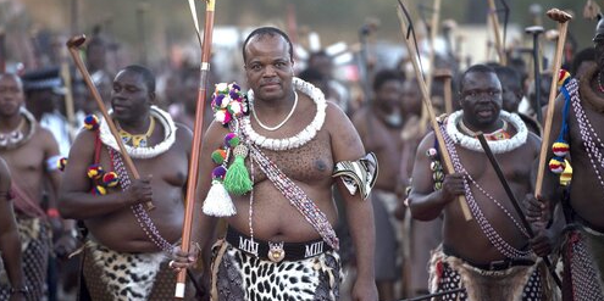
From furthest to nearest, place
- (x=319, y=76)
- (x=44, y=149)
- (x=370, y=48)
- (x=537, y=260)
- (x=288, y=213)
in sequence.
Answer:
(x=370, y=48) > (x=319, y=76) > (x=44, y=149) > (x=537, y=260) > (x=288, y=213)

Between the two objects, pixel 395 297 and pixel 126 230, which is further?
pixel 395 297

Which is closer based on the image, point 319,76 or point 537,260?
point 537,260

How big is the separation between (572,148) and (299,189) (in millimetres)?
2596

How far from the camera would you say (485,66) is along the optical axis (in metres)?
17.0

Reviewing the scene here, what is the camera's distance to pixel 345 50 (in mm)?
35277

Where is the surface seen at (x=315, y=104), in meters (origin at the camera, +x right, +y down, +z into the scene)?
(0.08, -0.26, 14.59)

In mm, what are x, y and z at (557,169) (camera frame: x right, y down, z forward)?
(1532, 117, 15665)

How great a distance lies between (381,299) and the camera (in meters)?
26.7

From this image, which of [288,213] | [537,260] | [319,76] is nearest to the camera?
[288,213]

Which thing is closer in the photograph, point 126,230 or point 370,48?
point 126,230

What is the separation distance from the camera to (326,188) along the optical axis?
14393mm

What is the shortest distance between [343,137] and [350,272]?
18.6 m

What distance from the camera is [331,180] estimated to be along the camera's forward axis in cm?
1436

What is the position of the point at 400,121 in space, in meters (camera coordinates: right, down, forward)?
(1.03, -0.31, 27.24)

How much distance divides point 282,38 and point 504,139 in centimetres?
282

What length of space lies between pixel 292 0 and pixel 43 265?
53.5 metres

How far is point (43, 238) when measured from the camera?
2093cm

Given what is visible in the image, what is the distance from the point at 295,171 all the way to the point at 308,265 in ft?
1.70

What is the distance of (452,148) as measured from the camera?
16.6 m

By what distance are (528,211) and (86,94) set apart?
44.5 feet

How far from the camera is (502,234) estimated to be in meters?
16.6

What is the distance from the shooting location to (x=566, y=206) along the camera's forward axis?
53.8ft
